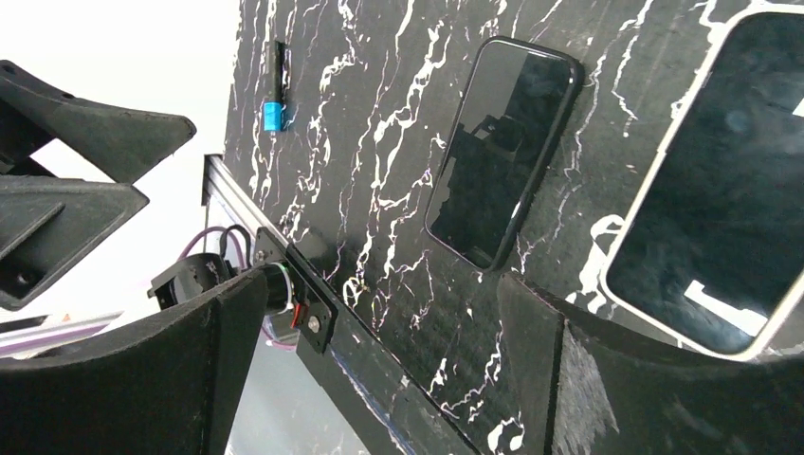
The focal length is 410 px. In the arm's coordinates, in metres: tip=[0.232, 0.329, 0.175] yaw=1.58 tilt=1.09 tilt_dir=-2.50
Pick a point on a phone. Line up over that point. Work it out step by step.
Phone: pixel (523, 85)
Where the gripper would land: (574, 246)
Error right in the picture ~ -0.028 m
Error up in the picture ~ 0.100 m
Picture right, in the arm's axes = (cos(yaw), sin(yaw)) = (cos(1.58), sin(1.58)) = (-0.009, 1.000)
Picture up, in the arm's axes = (-sin(yaw), cos(yaw)) = (-1.000, -0.009)
Move = error right * picture right + error up * picture up = -0.028 * (-0.009, 1.000) + 0.100 * (-1.000, -0.009) = (-0.100, -0.029) m
Target = tip + move = (0.232, 0.329) + (-0.100, -0.029) = (0.132, 0.300) m
Distance to move = sqrt((-0.100)**2 + (-0.029)**2) = 0.104 m
Already lined up (within 0.02 m)? 0.104 >= 0.02, so no
